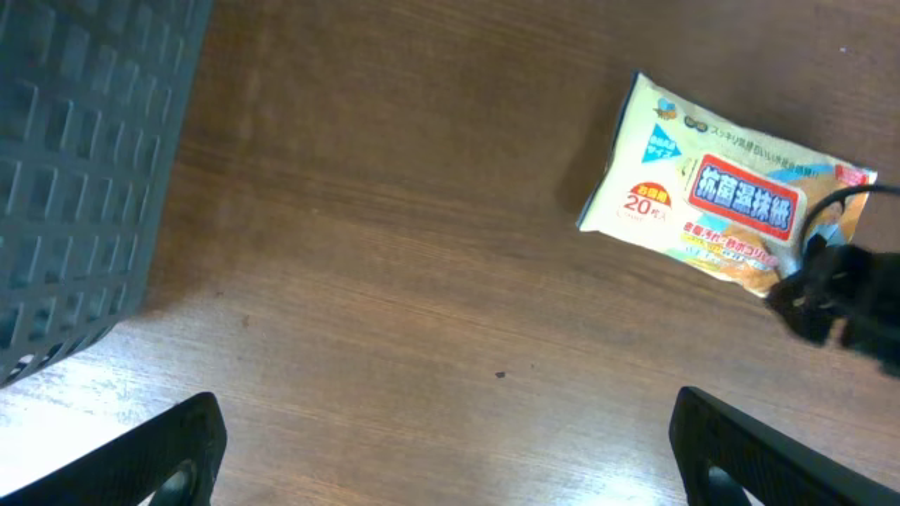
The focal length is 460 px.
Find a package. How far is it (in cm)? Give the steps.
Location: (710, 189)
Edge pixels: (696, 267), (753, 131)
Size in pixels = sqrt((753 - 696)**2 + (267 - 131)**2) = 147 px
Actual size ~ 11.8 cm
Distance = focal length * actual size / size in pixels = 460 * 11.8 / 147 = 36.9 cm
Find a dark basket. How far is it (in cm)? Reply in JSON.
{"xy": [99, 55], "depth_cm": 24.6}
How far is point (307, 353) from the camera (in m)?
0.38
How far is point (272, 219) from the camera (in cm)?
37.6
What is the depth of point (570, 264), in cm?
38.4
